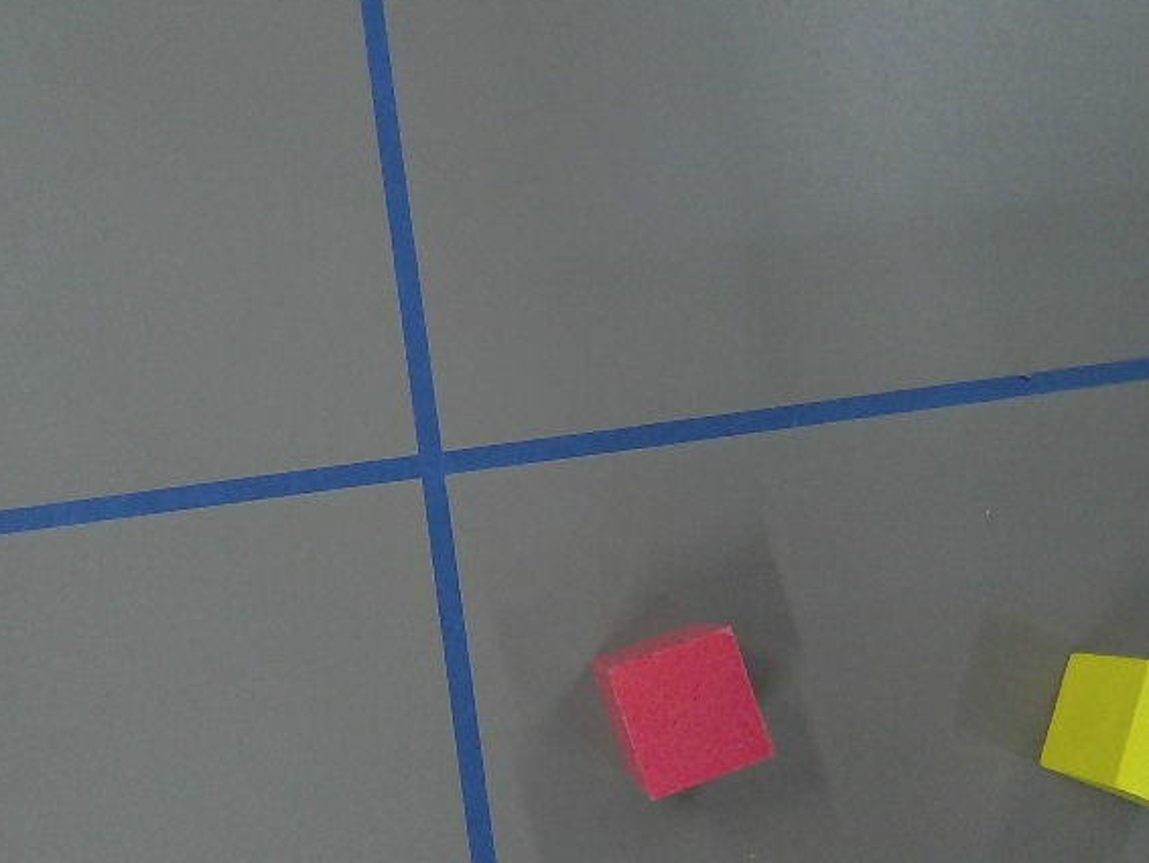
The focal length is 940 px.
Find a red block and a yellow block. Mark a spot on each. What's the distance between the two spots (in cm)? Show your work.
Red block: at (677, 689), depth: about 34.6 cm
Yellow block: at (1105, 732), depth: about 36.9 cm
Offset in the image plane: about 17.4 cm
Depth offset = 36.9 - 34.6 = 2.3 cm
Straight-line distance = sqrt(offset in the image plane^2 + depth offset^2) = sqrt(17.4^2 + 2.3^2) = 17.6 cm
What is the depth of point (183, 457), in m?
0.40
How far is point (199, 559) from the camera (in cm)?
39.2
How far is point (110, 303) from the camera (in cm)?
40.4
